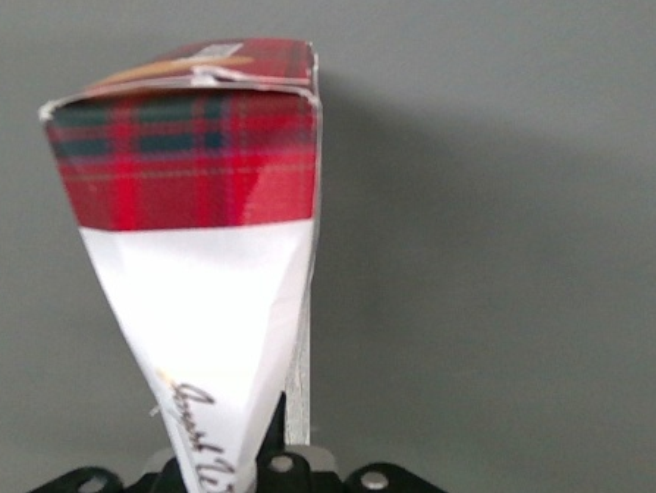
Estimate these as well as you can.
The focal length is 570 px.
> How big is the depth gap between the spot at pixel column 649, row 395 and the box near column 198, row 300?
20.0cm
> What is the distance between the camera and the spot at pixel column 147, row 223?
7.4cm
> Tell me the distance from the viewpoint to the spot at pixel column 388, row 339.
27.2cm
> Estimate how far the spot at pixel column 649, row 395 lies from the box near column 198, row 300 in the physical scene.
26.9cm
